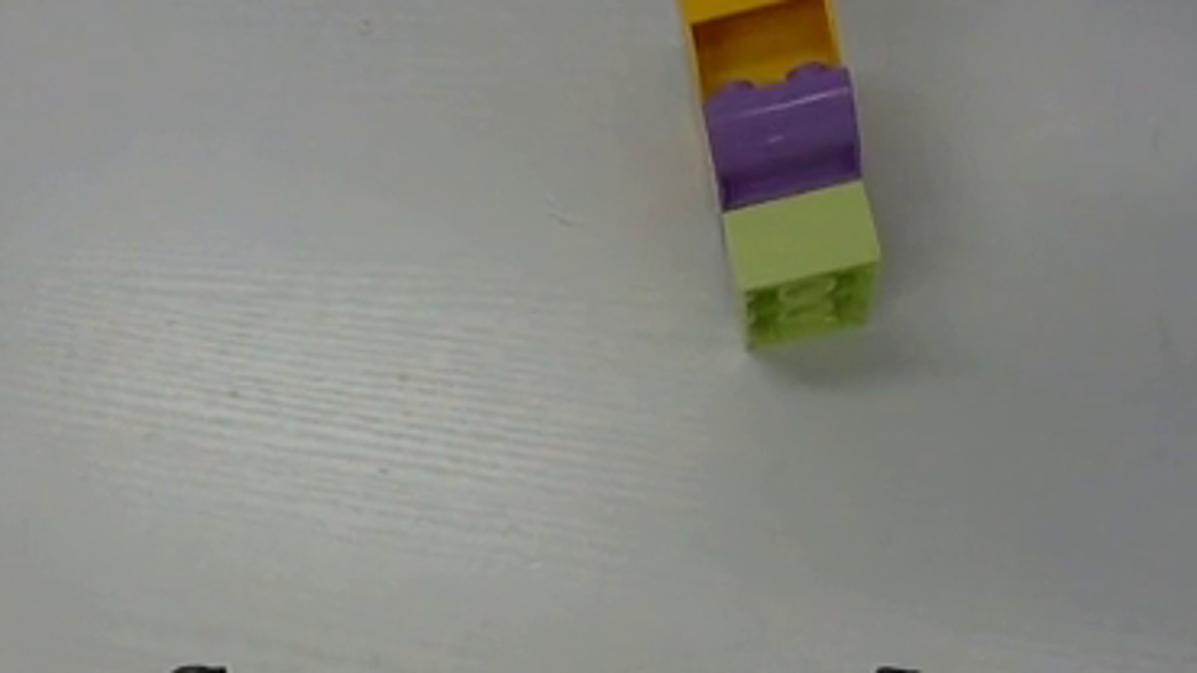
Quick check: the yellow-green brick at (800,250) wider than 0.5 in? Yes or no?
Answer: Yes.
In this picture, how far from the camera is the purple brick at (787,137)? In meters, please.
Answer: 0.271 m.
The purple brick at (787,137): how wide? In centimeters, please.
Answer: 3.1 cm.
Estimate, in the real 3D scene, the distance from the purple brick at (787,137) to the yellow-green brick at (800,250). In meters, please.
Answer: 0.024 m.
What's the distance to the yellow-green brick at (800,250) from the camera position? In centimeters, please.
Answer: 27.8 cm.
